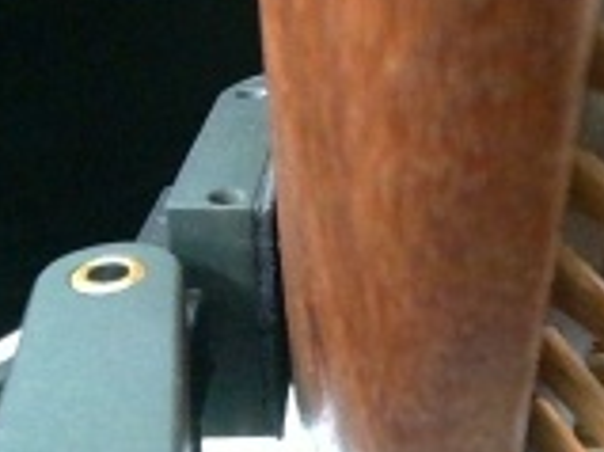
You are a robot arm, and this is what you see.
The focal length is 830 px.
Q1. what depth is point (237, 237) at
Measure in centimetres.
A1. 8.3 centimetres

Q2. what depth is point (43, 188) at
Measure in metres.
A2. 1.302 metres

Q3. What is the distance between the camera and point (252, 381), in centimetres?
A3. 8.9 centimetres

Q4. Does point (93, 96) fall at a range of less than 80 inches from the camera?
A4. yes

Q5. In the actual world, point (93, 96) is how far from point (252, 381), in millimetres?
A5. 1242 millimetres

